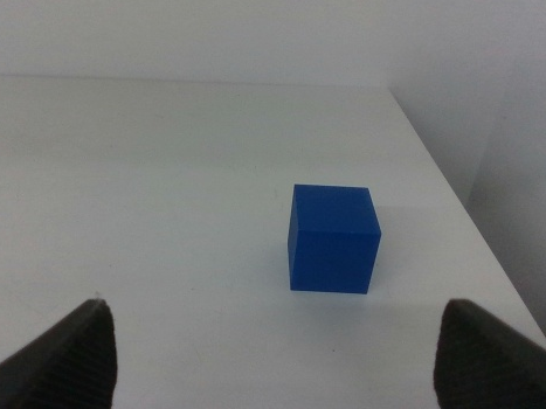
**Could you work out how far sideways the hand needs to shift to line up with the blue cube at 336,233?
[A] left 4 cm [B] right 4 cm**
B

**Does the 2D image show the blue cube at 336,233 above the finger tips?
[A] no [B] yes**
B

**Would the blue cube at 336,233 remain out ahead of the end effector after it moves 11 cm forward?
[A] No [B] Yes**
B

